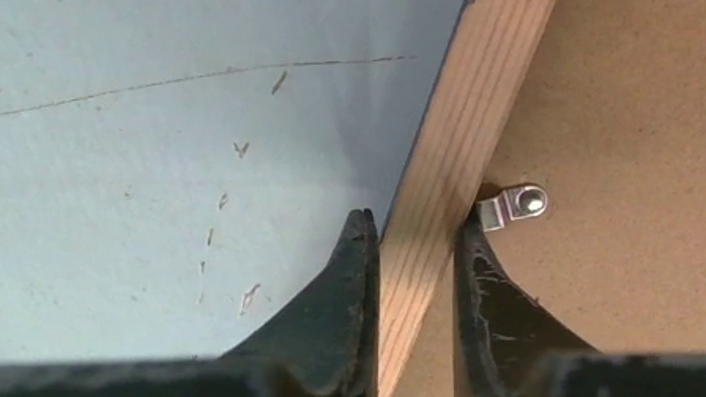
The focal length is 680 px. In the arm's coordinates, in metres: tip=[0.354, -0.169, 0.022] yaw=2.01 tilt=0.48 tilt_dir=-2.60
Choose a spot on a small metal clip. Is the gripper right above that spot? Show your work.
Small metal clip: at (520, 204)
Spot straight below the gripper: (433, 212)
Gap right in the image ≈ 0.020 m
Gap up in the image ≈ 0.004 m
Image right, in the arm's axes = (cos(yaw), sin(yaw)) = (cos(2.01), sin(2.01)) = (-0.425, 0.905)
Image up, in the arm's axes = (-sin(yaw), cos(yaw)) = (-0.905, -0.425)
Move = gap right · image right + gap up · image up = 0.020 · (-0.425, 0.905) + 0.004 · (-0.905, -0.425) = (-0.012, 0.016) m
New position = tip + move = (0.354, -0.169) + (-0.012, 0.016) = (0.342, -0.153) m
Length of the move = √((-0.012)² + 0.016²) = 0.02000 m
Lined up (within 0.02 m)? 0.02000 ≥ 0.02, so no
